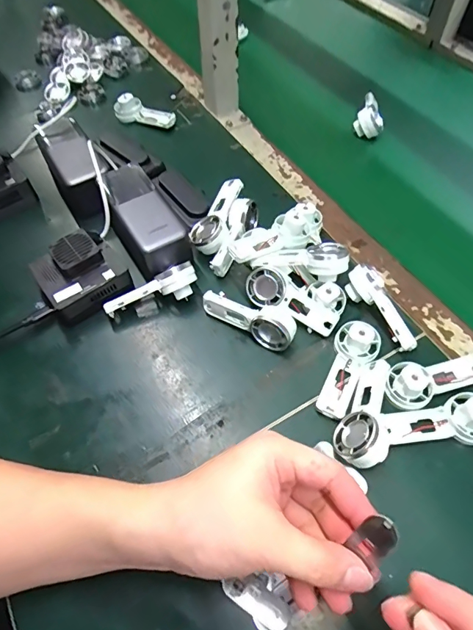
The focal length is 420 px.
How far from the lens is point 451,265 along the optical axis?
0.494m

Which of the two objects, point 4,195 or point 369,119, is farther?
point 369,119

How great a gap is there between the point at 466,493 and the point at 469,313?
0.226 metres

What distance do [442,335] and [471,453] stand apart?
0.113 m

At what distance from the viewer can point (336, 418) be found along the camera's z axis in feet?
1.154

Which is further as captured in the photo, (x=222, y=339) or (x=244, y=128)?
(x=244, y=128)

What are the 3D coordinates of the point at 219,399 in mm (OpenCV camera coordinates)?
(-15, 75, 371)

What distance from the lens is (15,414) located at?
1.201 ft

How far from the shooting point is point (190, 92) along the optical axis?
630 millimetres

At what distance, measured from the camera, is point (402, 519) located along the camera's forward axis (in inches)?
12.36

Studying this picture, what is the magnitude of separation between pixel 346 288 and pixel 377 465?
167 millimetres

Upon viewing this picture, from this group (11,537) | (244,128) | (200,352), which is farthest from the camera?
(244,128)

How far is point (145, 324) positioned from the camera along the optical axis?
1.365 ft

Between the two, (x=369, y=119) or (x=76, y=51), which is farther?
(x=76, y=51)

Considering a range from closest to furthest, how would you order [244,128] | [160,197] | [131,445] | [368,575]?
[368,575] → [131,445] → [160,197] → [244,128]

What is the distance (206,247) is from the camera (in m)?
0.437

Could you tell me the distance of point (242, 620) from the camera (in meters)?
0.281

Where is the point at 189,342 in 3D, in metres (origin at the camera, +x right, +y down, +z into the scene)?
(-0.045, 0.027, 0.403)

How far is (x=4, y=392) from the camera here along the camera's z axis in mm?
377

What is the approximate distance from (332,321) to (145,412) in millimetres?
190

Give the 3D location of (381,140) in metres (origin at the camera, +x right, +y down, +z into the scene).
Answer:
(0.204, -0.245, 0.588)

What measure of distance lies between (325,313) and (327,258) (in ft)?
0.171

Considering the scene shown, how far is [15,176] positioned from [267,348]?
373mm
